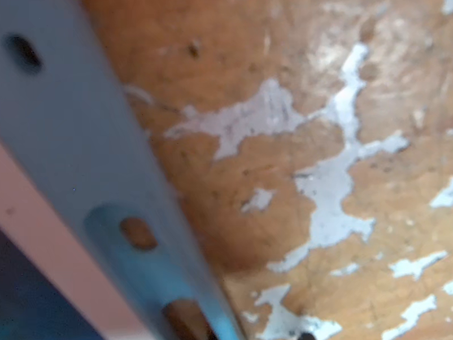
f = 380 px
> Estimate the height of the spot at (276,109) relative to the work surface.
0.0 cm
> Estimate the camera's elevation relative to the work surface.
4.8 cm
